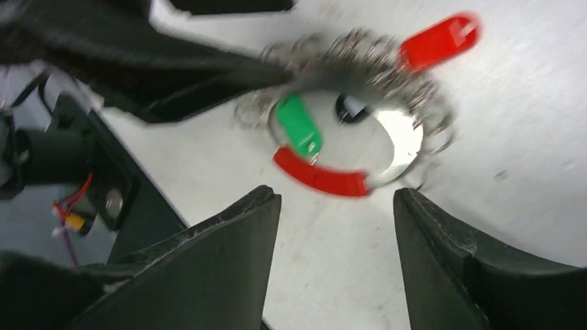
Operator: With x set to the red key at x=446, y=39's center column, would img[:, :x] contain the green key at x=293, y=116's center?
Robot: yes
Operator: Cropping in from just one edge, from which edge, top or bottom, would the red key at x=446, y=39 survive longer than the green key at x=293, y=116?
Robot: bottom
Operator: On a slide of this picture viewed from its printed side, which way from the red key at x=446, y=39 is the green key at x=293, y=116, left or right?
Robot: left
